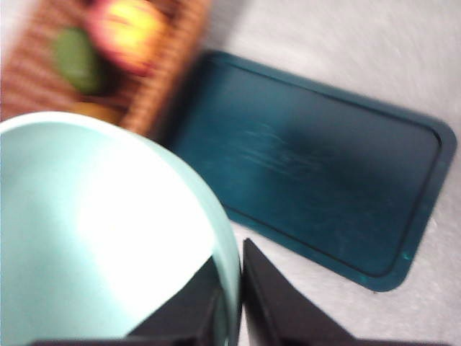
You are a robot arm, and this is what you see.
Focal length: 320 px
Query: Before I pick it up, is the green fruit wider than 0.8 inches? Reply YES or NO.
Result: YES
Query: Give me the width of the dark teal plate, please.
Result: The dark teal plate: about 6.3 inches.
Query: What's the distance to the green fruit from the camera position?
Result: Maybe 13.3 inches.
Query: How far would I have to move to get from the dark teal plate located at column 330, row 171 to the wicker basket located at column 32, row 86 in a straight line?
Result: Somewhere around 13.9 inches.
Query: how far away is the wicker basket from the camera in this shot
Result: It's 15.1 inches away.
